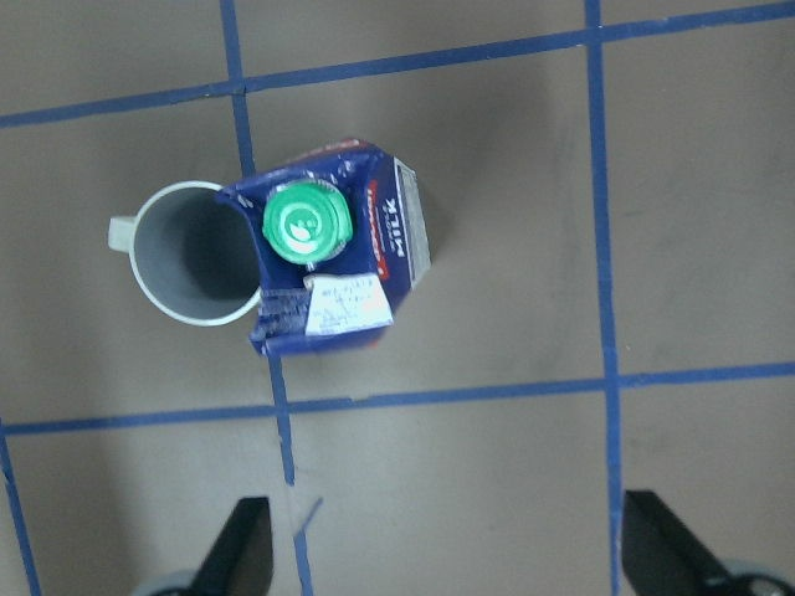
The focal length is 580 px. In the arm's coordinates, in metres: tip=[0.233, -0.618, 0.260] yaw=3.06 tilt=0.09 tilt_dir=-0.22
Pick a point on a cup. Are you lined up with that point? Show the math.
Cup: at (189, 245)
Where the gripper would land: (450, 341)
Error right in the picture ≈ -0.172 m
Error up in the picture ≈ 0.074 m
Picture right, in the arm's axes = (cos(yaw), sin(yaw)) = (cos(3.06), sin(3.06)) = (-0.997, 0.082)
Picture up, in the arm's axes = (-sin(yaw), cos(yaw)) = (-0.082, -0.997)
Move = error right · picture right + error up · picture up = -0.172 · (-0.997, 0.082) + 0.074 · (-0.082, -0.997) = (0.165, -0.088) m
New position = tip + move = (0.233, -0.618) + (0.165, -0.088) = (0.398, -0.706) m
Distance to move = √(0.165² + (-0.088)²) = 0.187 m
Lined up (within 0.02 m)? 0.187 ≥ 0.02, so no
